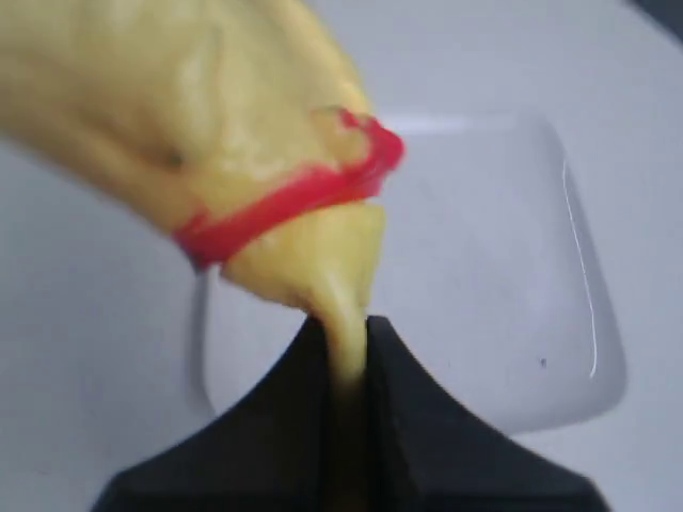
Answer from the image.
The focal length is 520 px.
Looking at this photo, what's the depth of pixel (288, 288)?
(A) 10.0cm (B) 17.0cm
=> A
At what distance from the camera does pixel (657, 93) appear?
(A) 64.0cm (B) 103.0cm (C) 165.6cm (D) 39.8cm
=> D
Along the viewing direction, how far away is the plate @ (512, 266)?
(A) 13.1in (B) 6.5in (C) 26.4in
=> A
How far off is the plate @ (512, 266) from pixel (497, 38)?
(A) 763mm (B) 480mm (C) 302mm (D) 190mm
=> D
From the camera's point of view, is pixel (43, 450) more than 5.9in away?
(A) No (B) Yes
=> B
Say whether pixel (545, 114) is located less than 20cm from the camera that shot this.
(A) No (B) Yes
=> A
